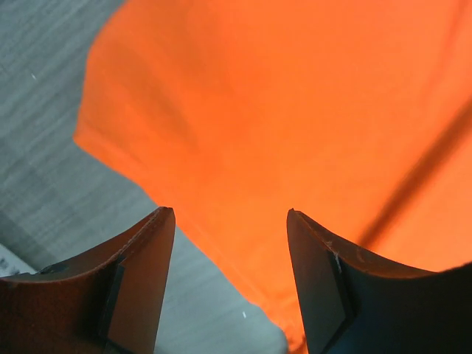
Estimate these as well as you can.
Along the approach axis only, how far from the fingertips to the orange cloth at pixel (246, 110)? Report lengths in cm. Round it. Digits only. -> 8
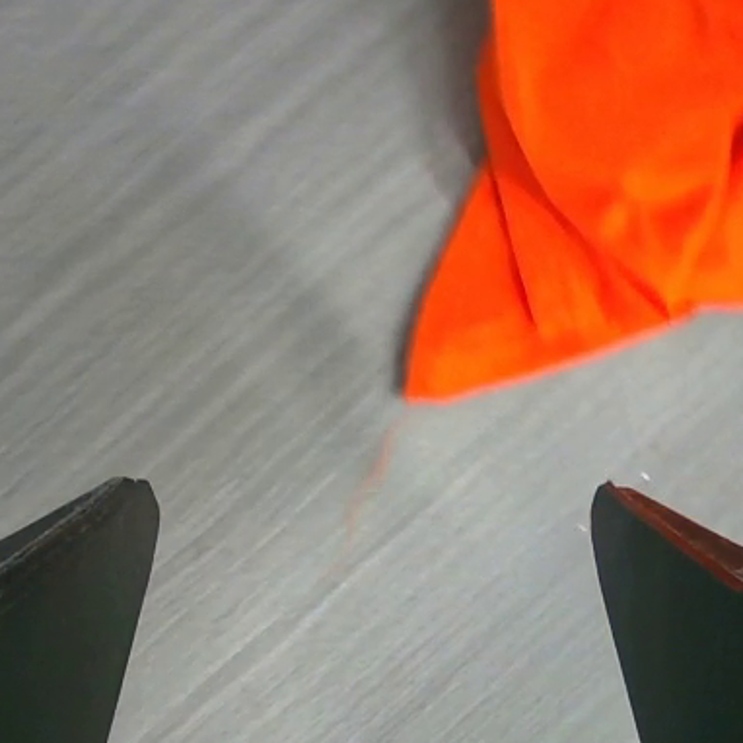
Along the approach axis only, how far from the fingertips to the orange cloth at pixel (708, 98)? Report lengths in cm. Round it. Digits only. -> 16
